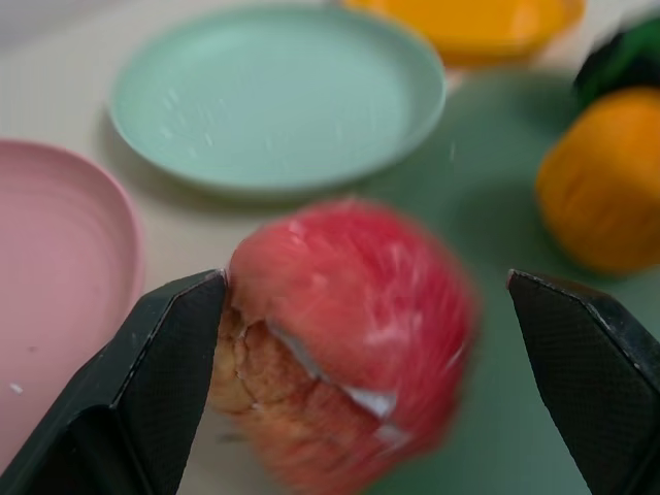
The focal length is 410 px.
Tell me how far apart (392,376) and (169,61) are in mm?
275

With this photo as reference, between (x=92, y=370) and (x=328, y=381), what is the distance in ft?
0.149

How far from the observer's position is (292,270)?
0.093 meters

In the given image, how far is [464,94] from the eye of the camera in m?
0.266

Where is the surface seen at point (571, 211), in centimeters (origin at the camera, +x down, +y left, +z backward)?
(-1.5, -9.5, -15.9)

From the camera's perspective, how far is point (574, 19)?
0.316m

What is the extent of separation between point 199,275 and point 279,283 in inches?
0.73

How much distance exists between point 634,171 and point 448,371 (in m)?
0.110

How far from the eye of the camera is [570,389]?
77 millimetres

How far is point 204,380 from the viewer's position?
8.8 cm

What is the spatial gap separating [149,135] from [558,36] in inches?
11.92

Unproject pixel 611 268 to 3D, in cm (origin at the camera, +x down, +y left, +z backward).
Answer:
(0.8, -11.7, -16.7)

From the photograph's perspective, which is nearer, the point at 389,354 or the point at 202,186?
the point at 389,354

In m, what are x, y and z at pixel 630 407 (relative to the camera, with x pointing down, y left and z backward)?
(0.024, -0.046, -0.061)

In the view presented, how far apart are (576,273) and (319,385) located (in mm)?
144

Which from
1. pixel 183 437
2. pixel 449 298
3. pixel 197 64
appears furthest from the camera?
pixel 197 64

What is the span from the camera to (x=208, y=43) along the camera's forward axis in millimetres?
294

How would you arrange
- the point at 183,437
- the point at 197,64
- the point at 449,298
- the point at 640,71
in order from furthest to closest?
the point at 197,64 → the point at 640,71 → the point at 449,298 → the point at 183,437

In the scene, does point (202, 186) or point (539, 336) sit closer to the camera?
point (539, 336)

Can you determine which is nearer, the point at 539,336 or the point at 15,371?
the point at 539,336

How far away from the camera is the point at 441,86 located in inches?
9.55

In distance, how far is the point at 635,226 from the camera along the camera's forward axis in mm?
148

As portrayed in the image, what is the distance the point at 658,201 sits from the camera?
0.140m
